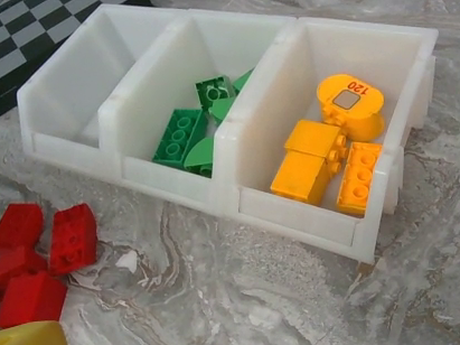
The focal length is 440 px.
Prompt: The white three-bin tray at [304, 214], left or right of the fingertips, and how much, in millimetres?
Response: 19 mm to the right

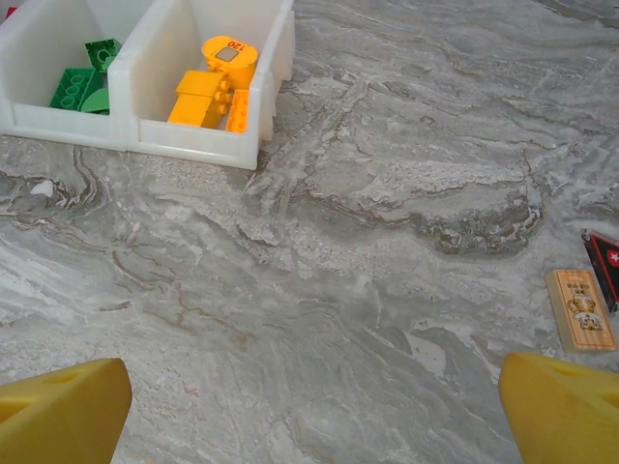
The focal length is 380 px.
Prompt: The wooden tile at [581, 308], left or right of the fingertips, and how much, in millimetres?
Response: 198 mm to the right

